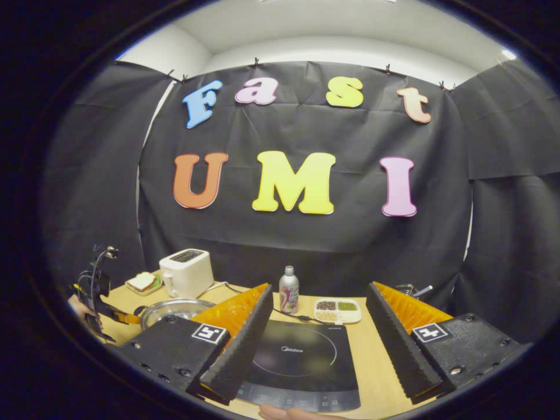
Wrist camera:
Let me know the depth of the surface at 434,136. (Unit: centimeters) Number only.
62.3
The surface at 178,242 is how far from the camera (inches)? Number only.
33.4
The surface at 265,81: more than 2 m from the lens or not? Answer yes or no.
no
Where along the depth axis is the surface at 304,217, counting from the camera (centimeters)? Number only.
81.0
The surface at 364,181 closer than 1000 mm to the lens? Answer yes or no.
yes
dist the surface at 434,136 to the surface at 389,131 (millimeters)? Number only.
251
